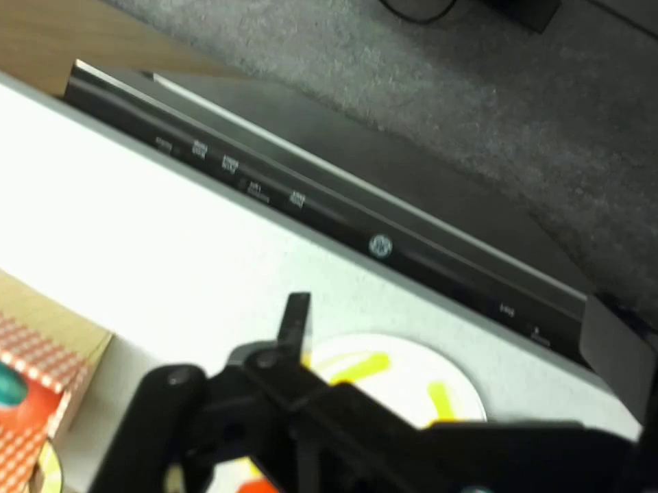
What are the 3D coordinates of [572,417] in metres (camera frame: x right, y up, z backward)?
(0.197, -0.138, -0.400)

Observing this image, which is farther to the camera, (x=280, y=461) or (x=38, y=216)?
(x=38, y=216)

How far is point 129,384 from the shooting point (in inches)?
18.69

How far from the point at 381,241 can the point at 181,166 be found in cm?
18.4

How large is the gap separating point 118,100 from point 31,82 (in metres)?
0.08

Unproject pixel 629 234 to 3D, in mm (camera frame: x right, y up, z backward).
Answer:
(753, 30, -1234)

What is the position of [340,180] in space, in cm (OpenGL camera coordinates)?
(1.2, 6.7, -50.8)

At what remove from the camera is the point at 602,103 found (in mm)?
1149

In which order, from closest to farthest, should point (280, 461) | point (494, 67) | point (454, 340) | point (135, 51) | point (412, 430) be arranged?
point (412, 430), point (280, 461), point (454, 340), point (135, 51), point (494, 67)

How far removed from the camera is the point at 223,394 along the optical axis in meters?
0.11

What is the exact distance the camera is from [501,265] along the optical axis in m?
0.50

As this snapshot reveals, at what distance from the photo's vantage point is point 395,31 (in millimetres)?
1188

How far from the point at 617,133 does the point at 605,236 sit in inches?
10.20

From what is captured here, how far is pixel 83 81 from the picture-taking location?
46.3 centimetres

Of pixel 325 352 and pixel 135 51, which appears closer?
pixel 325 352

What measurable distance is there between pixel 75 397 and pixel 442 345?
300mm

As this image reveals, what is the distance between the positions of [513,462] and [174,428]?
0.199 ft

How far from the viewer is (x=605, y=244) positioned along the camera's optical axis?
1.26 meters

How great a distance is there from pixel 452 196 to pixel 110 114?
48.9cm

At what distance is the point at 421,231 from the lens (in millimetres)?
476

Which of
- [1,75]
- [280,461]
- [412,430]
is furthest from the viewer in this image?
[1,75]

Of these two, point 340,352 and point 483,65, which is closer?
point 340,352

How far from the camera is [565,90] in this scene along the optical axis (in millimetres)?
1157
